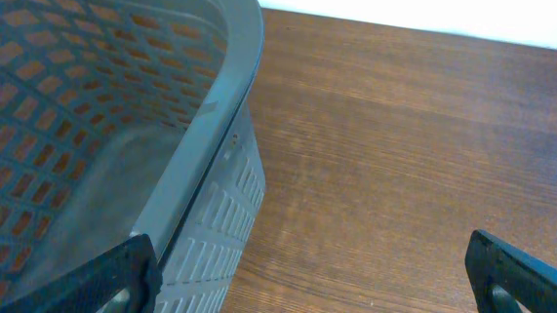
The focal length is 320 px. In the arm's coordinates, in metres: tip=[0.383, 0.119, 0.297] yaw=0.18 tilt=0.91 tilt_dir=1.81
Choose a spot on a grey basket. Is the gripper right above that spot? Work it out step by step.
Grey basket: pixel (131, 41)
Going straight down, the gripper lands at: (330, 280)
Gap right in the picture ≈ -0.165 m
Gap up in the picture ≈ 0.183 m
Picture right, in the arm's axes = (cos(yaw), sin(yaw)) = (cos(0.18), sin(0.18)) = (0.984, 0.179)
Picture up, in the arm's axes = (-sin(yaw), cos(yaw)) = (-0.179, 0.984)
Move = gap right × picture right + gap up × picture up = -0.165 × (0.984, 0.179) + 0.183 × (-0.179, 0.984) = (-0.195, 0.151) m
Goal = tip + move = (0.383, 0.119) + (-0.195, 0.151) = (0.188, 0.270) m
Length of the move = √((-0.195)² + 0.151²) = 0.247 m
Lined up (within 0.02 m)? 0.247 ≥ 0.02, so no
